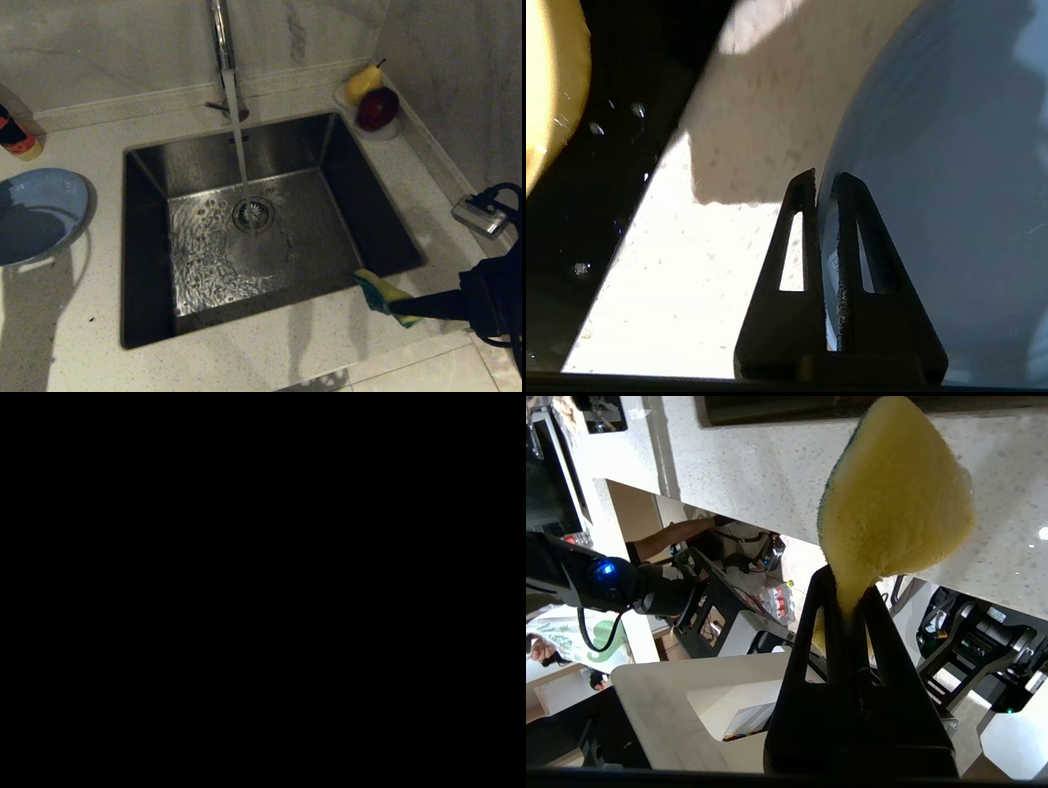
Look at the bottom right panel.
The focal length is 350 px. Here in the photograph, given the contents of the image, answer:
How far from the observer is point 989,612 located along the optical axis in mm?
831

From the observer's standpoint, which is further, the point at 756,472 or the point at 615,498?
the point at 615,498

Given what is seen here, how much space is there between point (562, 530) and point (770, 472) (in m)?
1.226

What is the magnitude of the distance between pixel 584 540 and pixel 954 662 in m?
1.312

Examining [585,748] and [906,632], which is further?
[906,632]

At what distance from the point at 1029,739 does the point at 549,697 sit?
155.31 inches

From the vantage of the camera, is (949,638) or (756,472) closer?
(756,472)

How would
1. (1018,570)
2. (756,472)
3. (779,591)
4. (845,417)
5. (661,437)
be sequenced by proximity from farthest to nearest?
(779,591) → (661,437) → (756,472) → (845,417) → (1018,570)

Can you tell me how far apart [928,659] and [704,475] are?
0.701 meters

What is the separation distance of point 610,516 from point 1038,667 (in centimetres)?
131.4

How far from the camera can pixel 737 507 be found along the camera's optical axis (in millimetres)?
402

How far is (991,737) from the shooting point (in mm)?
910

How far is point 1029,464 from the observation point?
0.156m

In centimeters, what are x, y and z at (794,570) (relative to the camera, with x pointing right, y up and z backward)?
(4.1, 11.1, -180.3)

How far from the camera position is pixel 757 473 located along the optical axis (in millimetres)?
348

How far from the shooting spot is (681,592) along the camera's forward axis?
1.951 feet

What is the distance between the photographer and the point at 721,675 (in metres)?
0.352

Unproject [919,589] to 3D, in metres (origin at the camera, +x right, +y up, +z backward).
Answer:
(0.385, 0.008, -0.998)

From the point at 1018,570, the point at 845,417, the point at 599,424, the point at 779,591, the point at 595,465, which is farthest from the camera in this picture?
the point at 779,591

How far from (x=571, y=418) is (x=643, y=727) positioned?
3.304 ft

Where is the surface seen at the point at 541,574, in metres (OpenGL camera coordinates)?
(-0.303, 0.022, -0.448)

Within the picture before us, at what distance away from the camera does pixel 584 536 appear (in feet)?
4.338

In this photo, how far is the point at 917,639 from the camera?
39.49 inches
